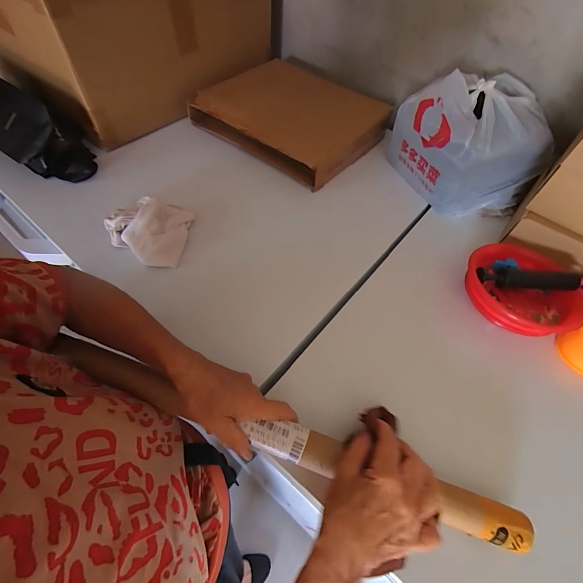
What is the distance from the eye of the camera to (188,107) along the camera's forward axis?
2.320ft

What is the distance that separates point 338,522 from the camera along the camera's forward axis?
248 millimetres

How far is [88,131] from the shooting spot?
2.102ft

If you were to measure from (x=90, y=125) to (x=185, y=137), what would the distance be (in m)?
0.192

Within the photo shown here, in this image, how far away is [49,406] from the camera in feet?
0.745

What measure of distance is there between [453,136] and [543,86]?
11.51 inches

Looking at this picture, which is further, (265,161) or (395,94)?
(395,94)

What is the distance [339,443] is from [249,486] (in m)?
0.922

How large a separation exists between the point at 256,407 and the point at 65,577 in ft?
0.574

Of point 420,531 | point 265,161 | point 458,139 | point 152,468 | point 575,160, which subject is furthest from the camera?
point 265,161

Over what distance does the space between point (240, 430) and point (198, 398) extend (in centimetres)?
5.8

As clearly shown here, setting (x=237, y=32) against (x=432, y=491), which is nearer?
(x=432, y=491)

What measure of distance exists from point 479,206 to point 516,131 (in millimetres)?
134

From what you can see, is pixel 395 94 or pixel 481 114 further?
pixel 395 94

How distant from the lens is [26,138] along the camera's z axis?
0.541 metres

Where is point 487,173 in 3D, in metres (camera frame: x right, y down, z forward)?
(0.343, -0.207, 0.545)

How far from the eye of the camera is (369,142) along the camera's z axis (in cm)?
68.7

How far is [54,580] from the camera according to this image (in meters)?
0.169

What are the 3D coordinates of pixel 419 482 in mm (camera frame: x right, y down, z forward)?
(117, 175, 284)

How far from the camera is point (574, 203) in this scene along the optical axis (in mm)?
465

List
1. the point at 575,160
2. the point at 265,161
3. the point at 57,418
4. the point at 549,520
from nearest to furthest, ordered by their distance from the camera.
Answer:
1. the point at 57,418
2. the point at 549,520
3. the point at 575,160
4. the point at 265,161

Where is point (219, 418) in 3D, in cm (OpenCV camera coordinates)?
(-7.0, 12.3, 30.1)

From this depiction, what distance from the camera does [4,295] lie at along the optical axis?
0.264 meters
